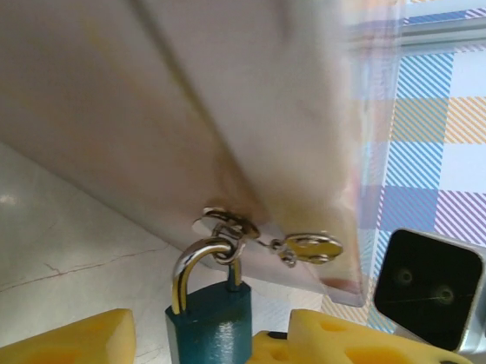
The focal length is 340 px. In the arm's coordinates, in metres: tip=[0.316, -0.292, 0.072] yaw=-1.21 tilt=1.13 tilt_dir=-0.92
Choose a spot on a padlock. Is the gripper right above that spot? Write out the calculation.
Padlock: at (207, 343)
Spot straight below the gripper: (208, 326)
Error right in the image ≈ -0.001 m
Error up in the image ≈ -0.005 m
Image right, in the arm's axes = (cos(yaw), sin(yaw)) = (cos(-1.21), sin(-1.21)) = (0.353, -0.936)
Image up, in the arm's axes = (-sin(yaw), cos(yaw)) = (0.936, 0.353)
Move = error right * image right + error up * image up = -0.001 * (0.353, -0.936) + (-0.005) * (0.936, 0.353) = (-0.005, -0.001) m
New position = tip + move = (0.316, -0.292) + (-0.005, -0.001) = (0.311, -0.293) m
Length of the move = sqrt((-0.005)^2 + (-0.001)^2) = 0.005 m
Lined up (within 0.02 m)? 0.005 < 0.02, so yes
